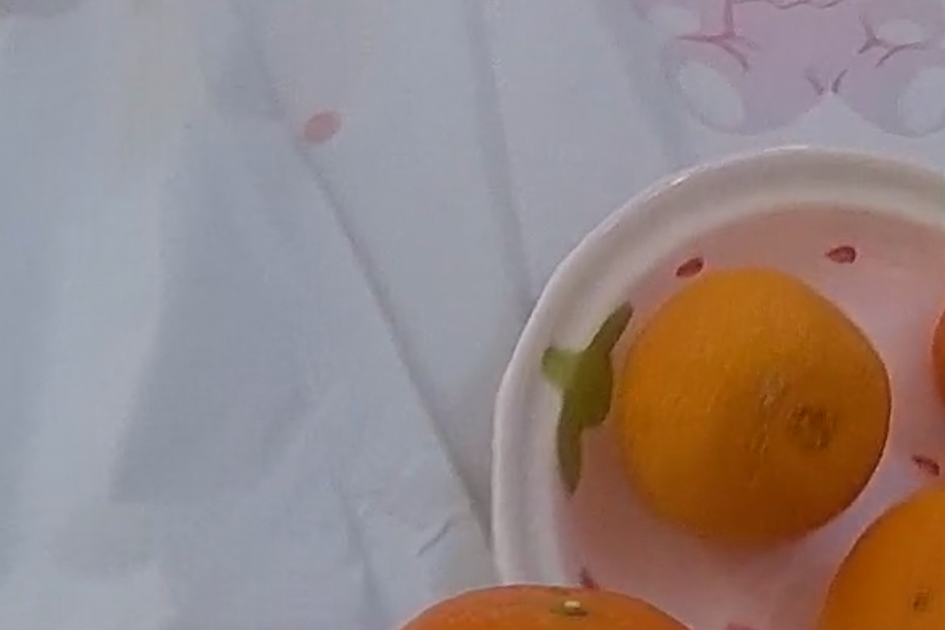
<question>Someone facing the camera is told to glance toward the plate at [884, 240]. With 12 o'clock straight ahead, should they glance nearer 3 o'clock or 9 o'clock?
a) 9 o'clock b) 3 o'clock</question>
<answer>a</answer>
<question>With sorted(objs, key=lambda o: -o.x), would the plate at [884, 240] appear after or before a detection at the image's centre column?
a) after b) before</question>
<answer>b</answer>
